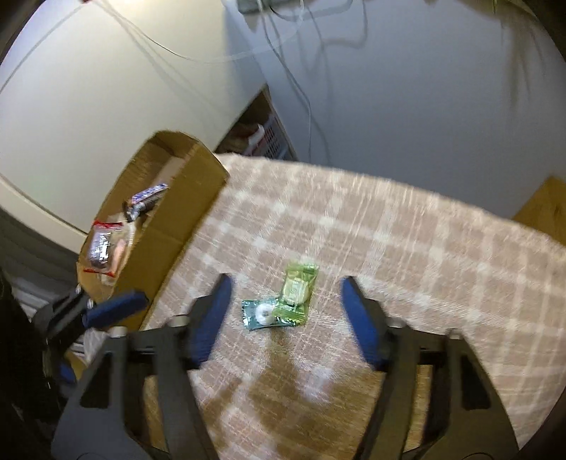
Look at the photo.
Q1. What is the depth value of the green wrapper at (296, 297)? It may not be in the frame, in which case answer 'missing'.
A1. I'd estimate 159 millimetres.

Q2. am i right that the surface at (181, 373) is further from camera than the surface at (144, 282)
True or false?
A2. False.

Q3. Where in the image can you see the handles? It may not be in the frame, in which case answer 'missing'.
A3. missing

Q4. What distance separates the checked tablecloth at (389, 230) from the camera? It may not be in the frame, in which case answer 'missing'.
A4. 162 millimetres, roughly.

